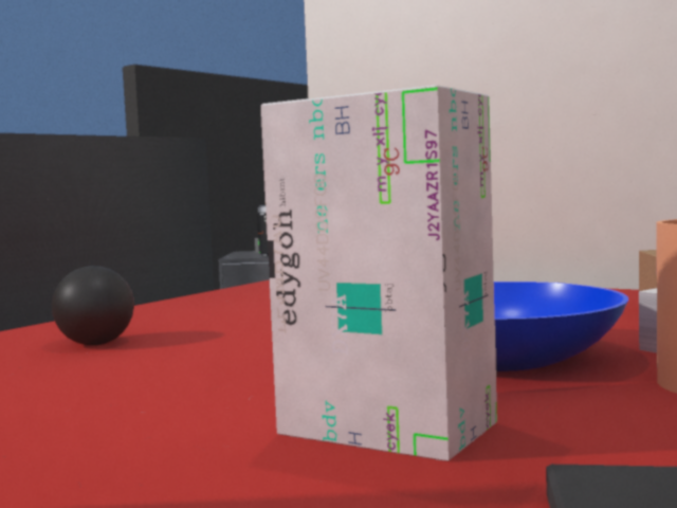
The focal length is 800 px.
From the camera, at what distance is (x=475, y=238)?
387 millimetres

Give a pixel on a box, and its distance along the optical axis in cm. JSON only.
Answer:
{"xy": [382, 269], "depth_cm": 36.9}

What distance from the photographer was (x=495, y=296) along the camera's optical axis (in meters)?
0.636

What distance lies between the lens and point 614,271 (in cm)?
93.3

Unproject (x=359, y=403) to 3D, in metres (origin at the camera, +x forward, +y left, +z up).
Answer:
(0.383, -0.010, -0.072)

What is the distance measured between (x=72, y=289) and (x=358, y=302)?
34.2cm

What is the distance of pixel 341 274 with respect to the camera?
38.1 cm

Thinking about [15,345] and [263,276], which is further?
[263,276]

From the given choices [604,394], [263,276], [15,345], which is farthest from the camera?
[263,276]

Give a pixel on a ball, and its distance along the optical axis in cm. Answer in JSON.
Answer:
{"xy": [92, 305], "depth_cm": 63.3}

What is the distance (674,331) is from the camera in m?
0.458

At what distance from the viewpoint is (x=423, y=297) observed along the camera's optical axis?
0.360 meters

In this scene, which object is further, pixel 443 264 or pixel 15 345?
pixel 15 345

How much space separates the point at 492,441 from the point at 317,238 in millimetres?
129

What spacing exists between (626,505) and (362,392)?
140mm

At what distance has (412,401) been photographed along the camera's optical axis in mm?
368

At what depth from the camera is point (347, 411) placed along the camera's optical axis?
0.387 m

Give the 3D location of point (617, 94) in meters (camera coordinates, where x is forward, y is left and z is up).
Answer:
(0.911, -0.315, 0.180)

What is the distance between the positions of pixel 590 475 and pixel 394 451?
0.102m
